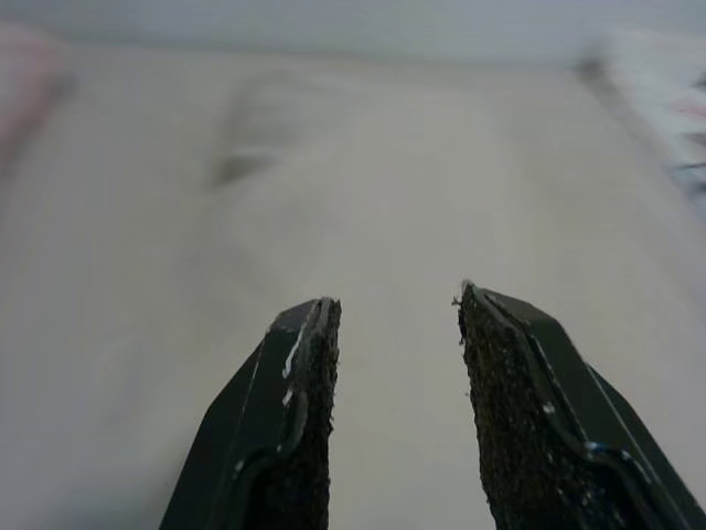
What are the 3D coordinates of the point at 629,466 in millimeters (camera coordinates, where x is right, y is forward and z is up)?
(35, 59, -26)

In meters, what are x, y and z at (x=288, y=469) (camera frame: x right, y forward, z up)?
(-0.010, 0.064, -0.029)

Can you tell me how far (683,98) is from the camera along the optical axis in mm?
803

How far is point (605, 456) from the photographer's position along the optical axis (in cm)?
5.9

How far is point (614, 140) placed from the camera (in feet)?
2.511

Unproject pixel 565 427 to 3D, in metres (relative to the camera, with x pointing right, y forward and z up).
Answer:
(0.029, 0.063, -0.022)

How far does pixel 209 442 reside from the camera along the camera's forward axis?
0.214ft

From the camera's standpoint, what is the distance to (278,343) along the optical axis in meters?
0.079

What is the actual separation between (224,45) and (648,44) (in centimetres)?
81.6

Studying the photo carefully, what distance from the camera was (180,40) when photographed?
2.805ft

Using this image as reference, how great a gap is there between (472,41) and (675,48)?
1.336 ft

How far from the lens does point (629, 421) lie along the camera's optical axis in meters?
0.063

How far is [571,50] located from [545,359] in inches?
39.31

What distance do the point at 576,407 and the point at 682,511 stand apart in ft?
0.050

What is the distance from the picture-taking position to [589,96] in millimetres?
842

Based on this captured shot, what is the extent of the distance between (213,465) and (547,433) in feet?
0.154

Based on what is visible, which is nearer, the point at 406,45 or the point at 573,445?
the point at 573,445

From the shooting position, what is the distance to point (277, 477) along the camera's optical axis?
0.063 m

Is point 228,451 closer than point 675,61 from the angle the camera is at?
Yes

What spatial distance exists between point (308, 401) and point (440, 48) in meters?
0.900

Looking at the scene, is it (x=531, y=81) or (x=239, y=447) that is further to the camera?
(x=531, y=81)
